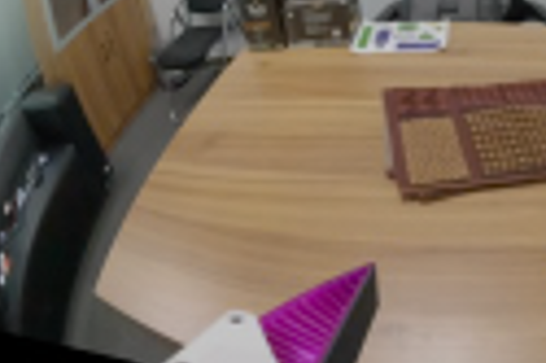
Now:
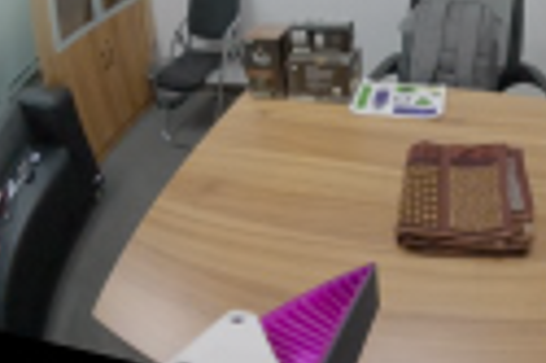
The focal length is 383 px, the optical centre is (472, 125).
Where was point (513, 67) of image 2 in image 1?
[517, 6]
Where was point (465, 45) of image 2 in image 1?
out of view
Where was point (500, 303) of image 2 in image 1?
[518, 229]
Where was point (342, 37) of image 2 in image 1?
out of view
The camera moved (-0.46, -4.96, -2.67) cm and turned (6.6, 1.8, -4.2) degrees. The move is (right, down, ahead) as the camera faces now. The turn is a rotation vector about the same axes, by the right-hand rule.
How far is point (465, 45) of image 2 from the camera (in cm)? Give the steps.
Match in image 1: out of view, so can't triangulate
Depth ≈ 120.7 cm
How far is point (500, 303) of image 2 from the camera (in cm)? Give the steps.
Match in image 1: (518, 229)
Lens distortion: too large to triangulate
Depth ≈ 43.5 cm
